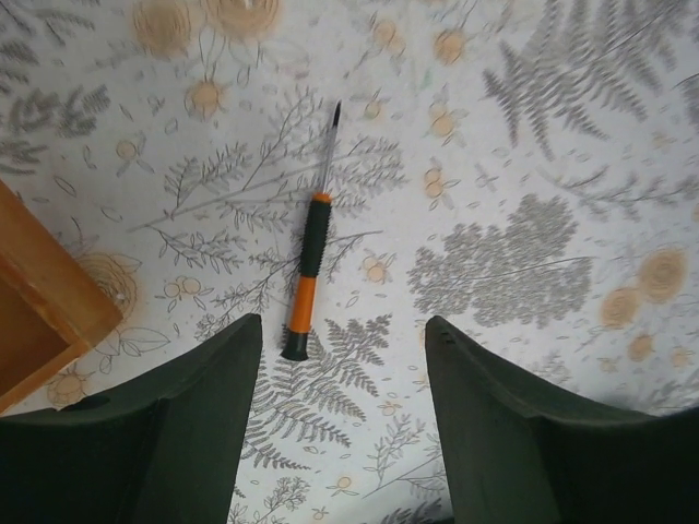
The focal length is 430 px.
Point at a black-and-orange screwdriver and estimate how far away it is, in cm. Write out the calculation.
Position in the image: (319, 210)
Edge pixels: (294, 360), (333, 116)
Apparent span = √((333 − 294)² + (360 − 116)²) = 247 px
True span ≈ 13.8 cm
Depth = focal length × true span / apparent span = 430 × 13.8 / 247 = 24.0 cm
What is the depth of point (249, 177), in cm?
22.9
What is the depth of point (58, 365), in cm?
18.2
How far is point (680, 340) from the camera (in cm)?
31.6
